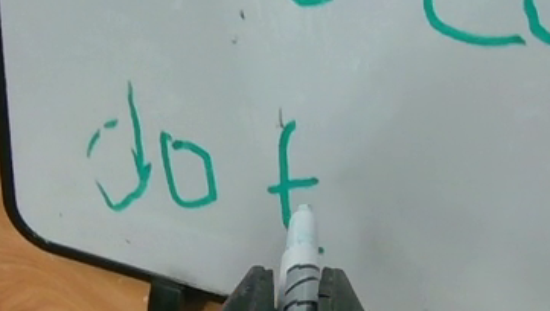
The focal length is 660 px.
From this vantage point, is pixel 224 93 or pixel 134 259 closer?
pixel 224 93

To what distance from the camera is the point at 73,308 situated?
0.954ft

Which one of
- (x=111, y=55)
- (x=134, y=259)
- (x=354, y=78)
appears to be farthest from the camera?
(x=134, y=259)

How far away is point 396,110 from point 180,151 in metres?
0.086

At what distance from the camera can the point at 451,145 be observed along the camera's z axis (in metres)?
0.224

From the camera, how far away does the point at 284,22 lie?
0.223 metres

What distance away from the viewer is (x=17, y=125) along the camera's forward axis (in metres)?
0.272

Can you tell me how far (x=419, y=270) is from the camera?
0.246 metres

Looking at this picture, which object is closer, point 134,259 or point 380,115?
point 380,115

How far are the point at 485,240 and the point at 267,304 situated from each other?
0.451 feet

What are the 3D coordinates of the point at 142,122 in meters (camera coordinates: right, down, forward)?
(-0.050, -0.012, 0.256)

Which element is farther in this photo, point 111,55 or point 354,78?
point 111,55

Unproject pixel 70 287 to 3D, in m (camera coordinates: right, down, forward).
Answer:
(-0.090, 0.059, 0.296)

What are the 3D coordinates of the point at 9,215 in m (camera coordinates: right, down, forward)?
(-0.115, 0.027, 0.292)

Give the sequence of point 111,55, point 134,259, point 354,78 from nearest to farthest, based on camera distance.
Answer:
point 354,78 → point 111,55 → point 134,259

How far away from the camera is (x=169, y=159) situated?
0.853ft

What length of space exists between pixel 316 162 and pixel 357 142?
1.8 centimetres

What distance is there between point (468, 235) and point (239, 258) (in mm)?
93

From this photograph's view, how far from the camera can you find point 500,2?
0.656 ft

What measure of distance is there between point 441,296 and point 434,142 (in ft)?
0.210

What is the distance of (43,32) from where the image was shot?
0.251 meters

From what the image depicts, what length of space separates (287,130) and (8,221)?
155 mm

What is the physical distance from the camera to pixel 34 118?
0.268 metres
